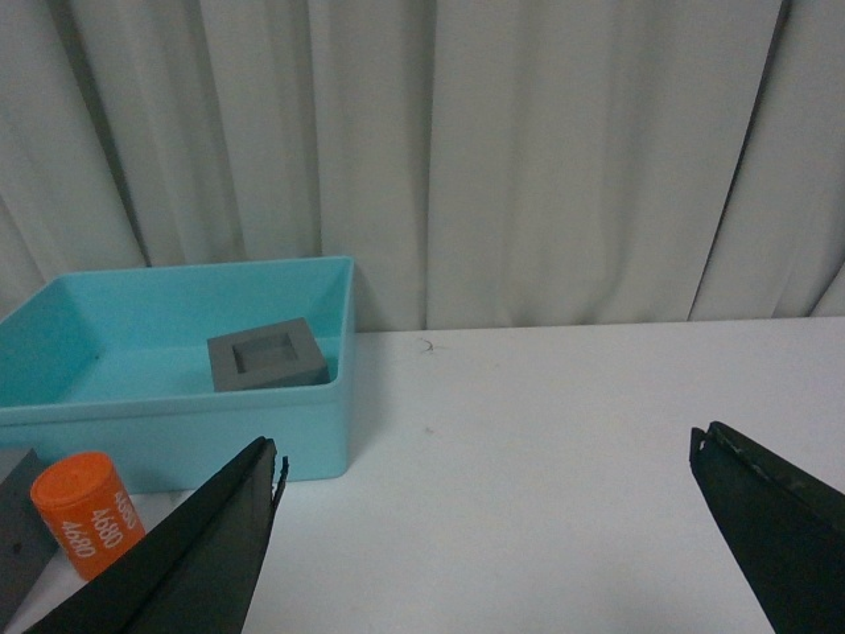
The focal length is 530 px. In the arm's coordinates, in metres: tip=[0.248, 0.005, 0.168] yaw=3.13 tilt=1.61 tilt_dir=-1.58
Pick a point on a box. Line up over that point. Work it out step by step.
Box: at (318, 423)
Going straight down, the gripper lands: below the picture
Error right in the picture ≈ -0.095 m
Error up in the picture ≈ 0.240 m
Picture right, in the arm's axes = (cos(yaw), sin(yaw)) = (cos(3.13), sin(3.13)) = (-1.000, 0.012)
Picture up, in the arm's axes = (-sin(yaw), cos(yaw)) = (-0.012, -1.000)
Move = error right · picture right + error up · picture up = -0.095 · (-1.000, 0.012) + 0.240 · (-0.012, -1.000) = (0.092, -0.241) m
Goal = tip + move = (0.248, 0.005) + (0.092, -0.241) = (0.340, -0.236) m
Length of the move = √(0.092² + (-0.241)²) = 0.258 m
Lined up before the move (within 0.02 m)? 0.258 ≥ 0.02, so no
